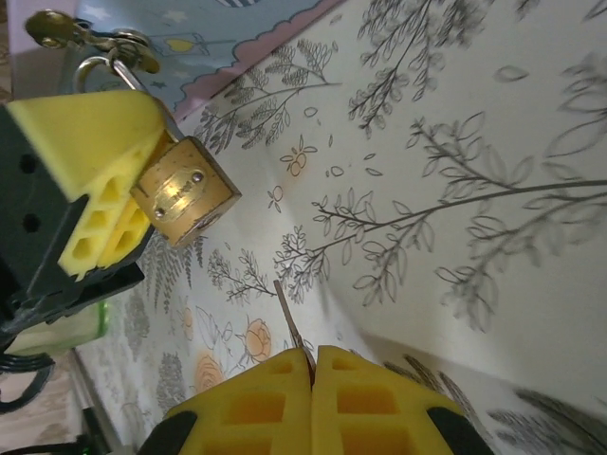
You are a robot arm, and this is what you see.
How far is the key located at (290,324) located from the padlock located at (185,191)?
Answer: 5.6 centimetres
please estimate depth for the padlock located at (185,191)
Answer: 12.2 centimetres
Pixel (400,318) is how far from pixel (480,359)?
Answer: 2.0 centimetres
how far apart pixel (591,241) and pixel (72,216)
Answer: 12.6 centimetres
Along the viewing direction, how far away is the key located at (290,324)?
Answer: 12.2 centimetres
